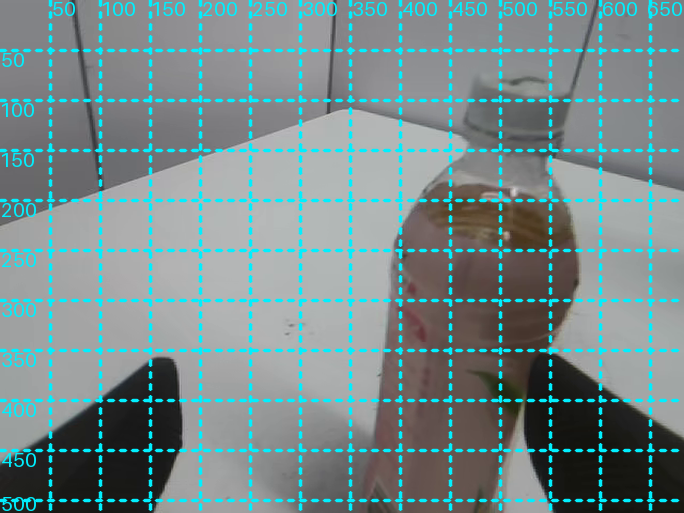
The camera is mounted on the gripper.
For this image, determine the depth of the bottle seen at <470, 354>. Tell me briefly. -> Roughly 159 millimeters.
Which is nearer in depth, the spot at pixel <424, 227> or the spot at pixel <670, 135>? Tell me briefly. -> I'd say the spot at pixel <424, 227>.
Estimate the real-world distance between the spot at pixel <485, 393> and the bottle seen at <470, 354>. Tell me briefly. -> It's about 15 millimeters.
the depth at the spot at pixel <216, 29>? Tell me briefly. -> Somewhere near 706 millimeters.
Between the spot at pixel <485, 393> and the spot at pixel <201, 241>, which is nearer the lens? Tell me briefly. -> That would be the spot at pixel <485, 393>.
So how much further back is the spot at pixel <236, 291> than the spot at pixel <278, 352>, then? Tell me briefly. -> 57 millimeters farther.
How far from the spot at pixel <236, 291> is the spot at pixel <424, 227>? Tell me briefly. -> ~248 millimeters
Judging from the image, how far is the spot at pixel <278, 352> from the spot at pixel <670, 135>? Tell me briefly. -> I get 564 millimeters.
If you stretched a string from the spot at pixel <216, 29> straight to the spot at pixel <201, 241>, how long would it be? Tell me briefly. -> Around 387 millimeters.
